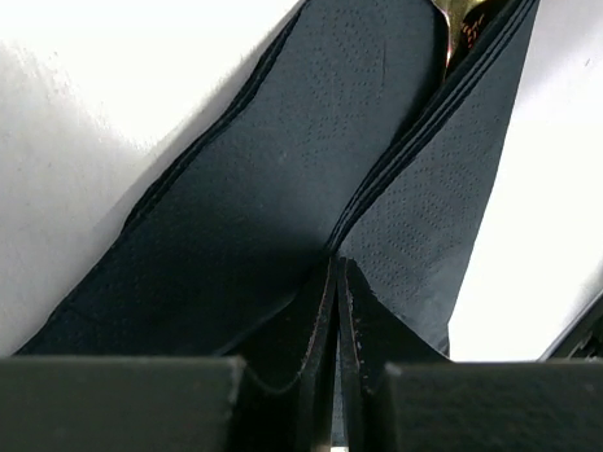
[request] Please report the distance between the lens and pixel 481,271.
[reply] 9.2 inches
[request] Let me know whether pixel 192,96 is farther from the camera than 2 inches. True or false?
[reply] True
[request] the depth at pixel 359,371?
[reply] 2.8 inches
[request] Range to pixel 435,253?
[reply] 6.7 inches
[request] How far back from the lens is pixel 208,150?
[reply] 4.0 inches
